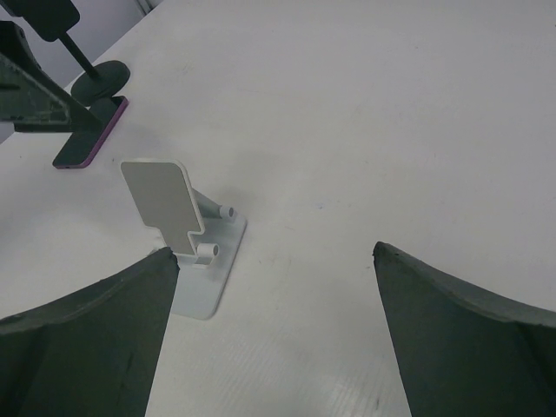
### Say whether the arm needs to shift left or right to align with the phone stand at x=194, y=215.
My answer: left.

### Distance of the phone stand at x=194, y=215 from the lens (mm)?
Roughly 265 mm from the viewpoint.

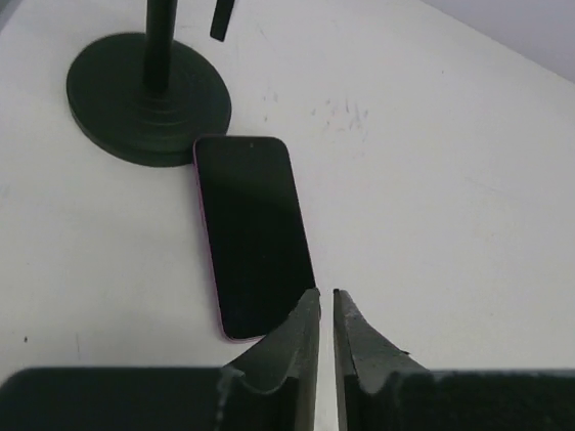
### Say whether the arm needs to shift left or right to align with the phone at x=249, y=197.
My answer: left.

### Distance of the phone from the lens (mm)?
Roughly 293 mm from the viewpoint.

